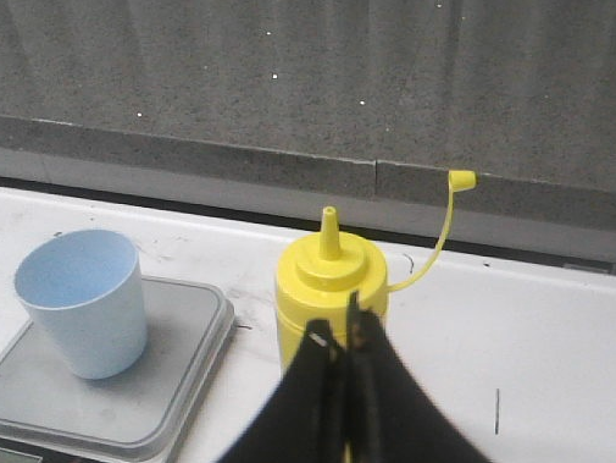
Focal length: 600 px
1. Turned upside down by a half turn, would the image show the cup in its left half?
No
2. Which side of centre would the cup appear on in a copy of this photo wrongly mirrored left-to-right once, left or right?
Right
